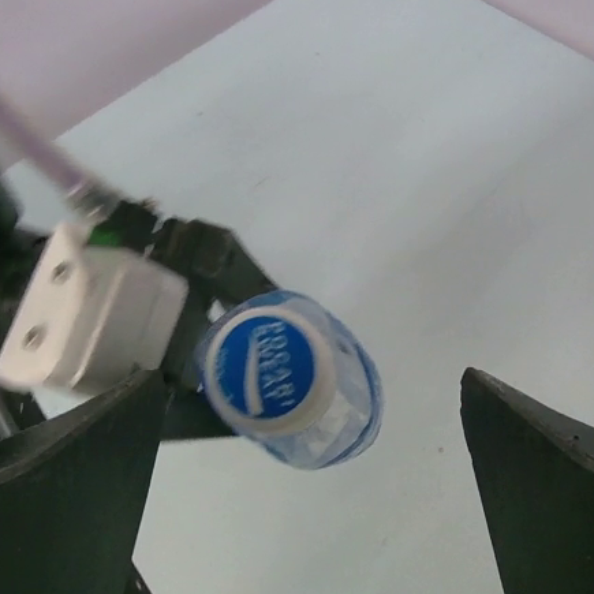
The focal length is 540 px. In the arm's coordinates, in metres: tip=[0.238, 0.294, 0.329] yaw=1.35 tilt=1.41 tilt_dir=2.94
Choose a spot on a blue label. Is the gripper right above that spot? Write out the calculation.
Blue label: pixel (264, 363)
Going straight down, the gripper lands at: (310, 378)
Offset right in the image ≈ -0.006 m
Offset up in the image ≈ -0.009 m (as if seen from straight overhead; perspective puts the point's pixel above the landing spot)
Image right, in the arm's axes = (cos(yaw), sin(yaw)) = (cos(1.35), sin(1.35)) = (0.219, 0.976)
Image up, in the arm's axes = (-sin(yaw), cos(yaw)) = (-0.976, 0.219)
Move = offset right · image right + offset up · image up = -0.006 · (0.219, 0.976) + (-0.009) · (-0.976, 0.219) = (0.007, -0.008) m
New position = tip + move = (0.238, 0.294) + (0.007, -0.008) = (0.245, 0.286) m
Length of the move = √(0.007² + (-0.008)²) = 0.011 m
Lined up (within 0.02 m)? 0.011 < 0.02, so yes
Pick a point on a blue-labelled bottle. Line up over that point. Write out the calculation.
Blue-labelled bottle: pixel (291, 380)
Going straight down, the gripper lands at: (310, 378)
Offset right in the image ≈ -0.001 m
Offset up in the image ≈ -0.011 m
Image right, in the arm's axes = (cos(yaw), sin(yaw)) = (cos(1.35), sin(1.35)) = (0.219, 0.976)
Image up, in the arm's axes = (-sin(yaw), cos(yaw)) = (-0.976, 0.219)
Move = offset right · image right + offset up · image up = -0.001 · (0.219, 0.976) + (-0.011) · (-0.976, 0.219) = (0.011, -0.003) m
New position = tip + move = (0.238, 0.294) + (0.011, -0.003) = (0.249, 0.291) m
Length of the move = √(0.011² + (-0.003)²) = 0.011 m
Lined up before moving (within 0.02 m)? 0.011 < 0.02, so yes
